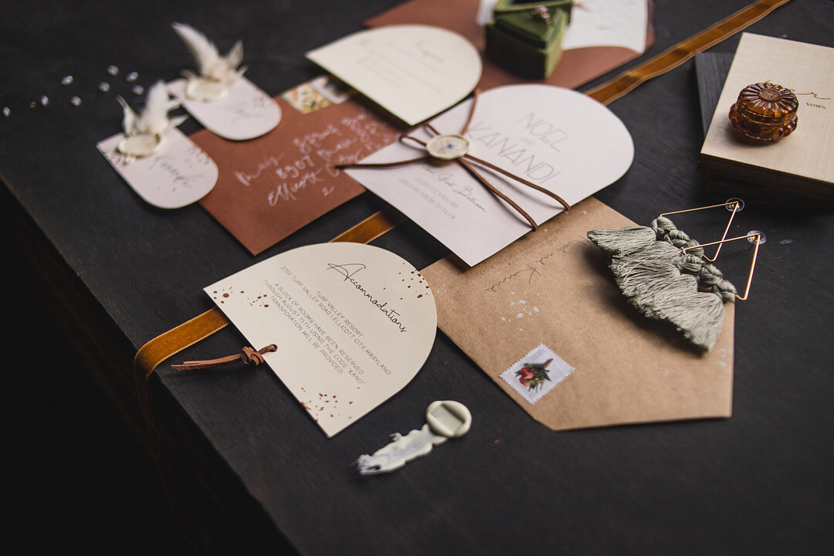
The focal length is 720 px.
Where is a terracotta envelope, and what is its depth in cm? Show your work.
Position in the image: (289, 169)
Opposite edges: (212, 216), (376, 116)
Size in pixels = sqrt((376 - 212)^2 + (216 - 116)^2) = 192 px
Real size ≈ 13.2 cm
Depth = focal length * real size / size in pixels = 720 * 13.2 / 192 = 49.5 cm
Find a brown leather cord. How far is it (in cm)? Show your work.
Position in the image: (468, 167)
Opposite edges: (337, 166), (570, 206)
Size in pixels = sqrt((570 - 337)^2 + (206 - 166)^2) = 236 px
Real size ≈ 15.1 cm
Depth = focal length * real size / size in pixels = 720 * 15.1 / 236 = 46.1 cm
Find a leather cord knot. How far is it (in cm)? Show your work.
Position in the image: (240, 357)
Opposite edges: (172, 368), (277, 348)
Size in pixels = sqrt((277 - 172)^2 + (368 - 348)^2) = 107 px
Real size ≈ 5.9 cm
Depth = focal length * real size / size in pixels = 720 * 5.9 / 107 = 39.7 cm
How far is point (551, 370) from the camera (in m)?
0.383
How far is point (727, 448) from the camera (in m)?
0.358
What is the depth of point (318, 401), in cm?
38.2
